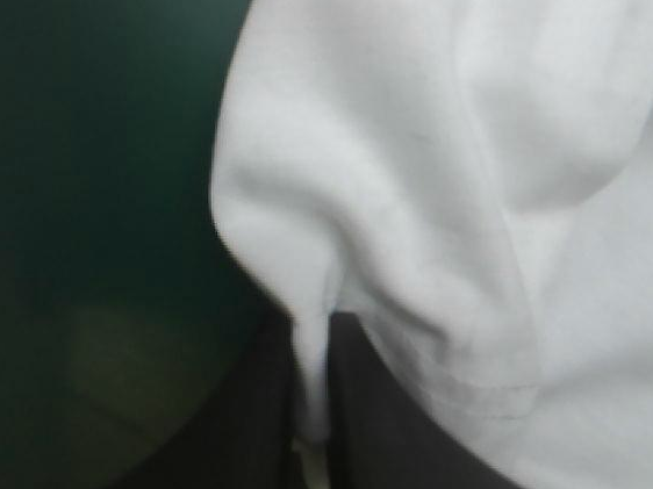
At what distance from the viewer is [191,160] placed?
113mm

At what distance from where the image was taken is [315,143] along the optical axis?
0.349ft

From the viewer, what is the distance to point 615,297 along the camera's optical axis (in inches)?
4.88

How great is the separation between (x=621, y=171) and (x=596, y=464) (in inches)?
2.60

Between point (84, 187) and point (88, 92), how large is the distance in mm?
19

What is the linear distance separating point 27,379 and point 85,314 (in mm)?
19

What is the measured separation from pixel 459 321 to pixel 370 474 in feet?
0.181

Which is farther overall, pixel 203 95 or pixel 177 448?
pixel 203 95

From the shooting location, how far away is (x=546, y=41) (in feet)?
0.356

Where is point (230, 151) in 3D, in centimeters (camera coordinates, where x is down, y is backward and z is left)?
(-1.7, -10.4, 1.8)

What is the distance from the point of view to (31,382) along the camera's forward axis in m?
0.123

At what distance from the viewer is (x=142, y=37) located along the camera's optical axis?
107 mm

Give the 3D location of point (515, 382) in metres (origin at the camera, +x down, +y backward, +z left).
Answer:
(0.028, -0.123, -0.039)

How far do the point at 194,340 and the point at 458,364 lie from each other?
55 mm

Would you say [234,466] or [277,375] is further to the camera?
[277,375]

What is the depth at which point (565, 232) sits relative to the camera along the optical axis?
122 millimetres

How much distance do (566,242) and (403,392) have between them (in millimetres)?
56

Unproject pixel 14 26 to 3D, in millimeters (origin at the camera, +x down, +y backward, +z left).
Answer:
(-41, -105, 59)

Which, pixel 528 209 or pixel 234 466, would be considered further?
pixel 528 209

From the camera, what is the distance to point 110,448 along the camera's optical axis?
12.8 centimetres

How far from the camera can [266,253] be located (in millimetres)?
110
